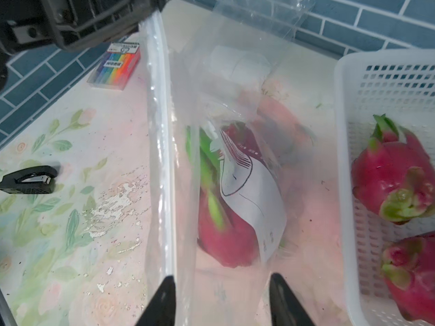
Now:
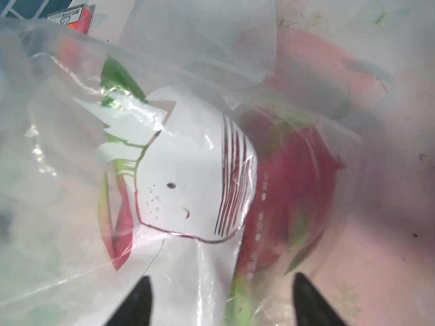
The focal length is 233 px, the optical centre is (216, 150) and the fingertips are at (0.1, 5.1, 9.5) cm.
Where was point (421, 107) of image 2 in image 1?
[326, 157]
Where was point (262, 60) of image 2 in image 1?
[249, 112]
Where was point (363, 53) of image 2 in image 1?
[306, 122]
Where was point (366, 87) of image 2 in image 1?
[304, 141]
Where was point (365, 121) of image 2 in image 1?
[299, 158]
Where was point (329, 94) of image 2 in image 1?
[284, 141]
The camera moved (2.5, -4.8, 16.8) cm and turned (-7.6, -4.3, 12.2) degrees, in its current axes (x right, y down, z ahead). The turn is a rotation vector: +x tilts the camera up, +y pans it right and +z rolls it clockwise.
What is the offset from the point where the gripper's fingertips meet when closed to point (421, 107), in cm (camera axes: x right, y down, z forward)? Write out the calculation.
In image 1: (326, 157)
Lens distortion: small
Without the rotation = (326, 157) rotated by (7.6, 4.3, -12.2) degrees = (345, 99)
Disparity in x = 345 − 421 = -76 px
Pixels from centre = 345 − 216 = 129 px
Depth = (focal length × move right − pixels from centre × move ahead) / disparity = (233 × 2.5 − 129 × 16.8) / (-76) = (582.5 − 2167.2) / (-76) = -1584.7 / (-76) = 20.9 cm
Right of the camera ≈ 18.4 cm
Down from the camera ≈ -3.7 cm
From the fingertips = (right, down, depth) − fingertips = (18.4, -3.7, 20.9) − (0.1, 5.1, 9.5) = (18.3, -8.8, 11.4) cm
Between the fingers? no
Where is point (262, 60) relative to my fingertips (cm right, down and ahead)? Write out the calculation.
In image 1: (249, 112)
Lens distortion: small, but non-square pixels can throw off triangulation
Depth ≈ 28.3 cm
Right of the camera ≈ 5.6 cm
Down from the camera ≈ -10.3 cm
From the fingertips = (right, down, depth) − fingertips = (5.6, -10.3, 28.3) − (0.1, 5.1, 9.5) = (5.5, -15.4, 18.8) cm
Between the fingers? no
